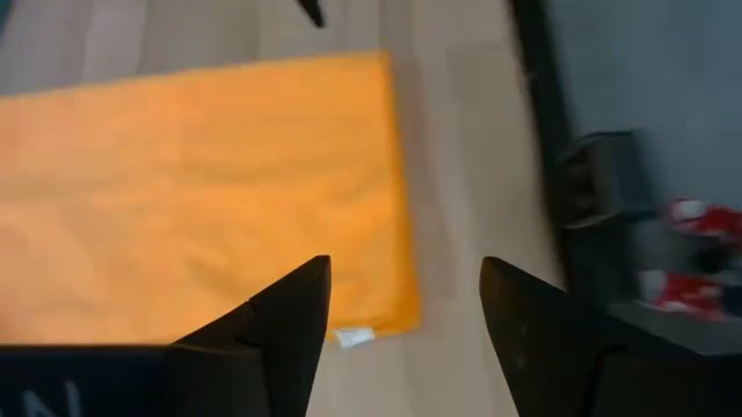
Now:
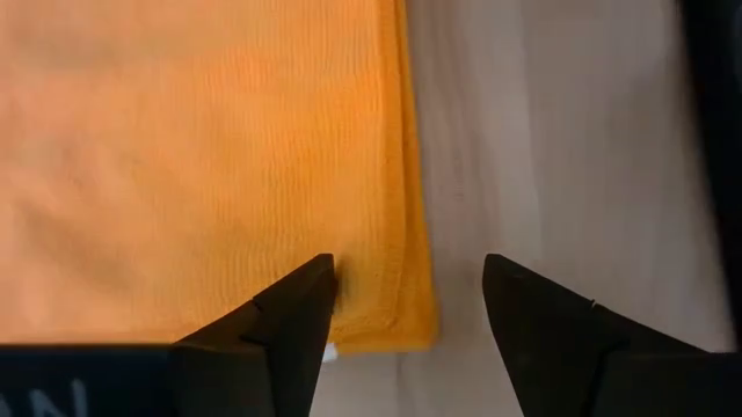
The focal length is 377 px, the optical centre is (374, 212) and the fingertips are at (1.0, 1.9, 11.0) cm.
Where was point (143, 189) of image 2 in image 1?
[263, 249]
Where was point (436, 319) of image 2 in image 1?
[421, 310]
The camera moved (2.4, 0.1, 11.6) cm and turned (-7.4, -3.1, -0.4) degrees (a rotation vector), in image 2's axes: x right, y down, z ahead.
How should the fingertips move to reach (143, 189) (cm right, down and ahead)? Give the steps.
Match in image 1: (263, 249)
Lens distortion: small
With the camera's turn undone = (263, 249) rotated by (7.4, 3.1, 0.4) degrees = (285, 199)
Disparity in x = 285 − 143 = 142 px
Pixels from centre = 285 − 374 = -89 px
Depth = (focal length × move right − pixels from centre × move ahead) / disparity = (377 × 2.4 − (-89) × 11.6) / 142 = (904.8 − (-1032.4)) / 142 = 1937.2 / 142 = 13.6 cm
Right of the camera = (x − centre x) × depth / focal length = (143 − 374) × 13.6 / 377 = -8.3 cm
Down from the camera = (y − centre y) × depth / focal length = (189 − 212) × 13.6 / 377 = -0.8 cm
From the fingertips = (right, down, depth) − fingertips = (-8.3, -0.8, 13.6) − (1.0, 1.9, 11.0) = (-9.3, -2.7, 2.6) cm
Is that point where the fingertips would close? no
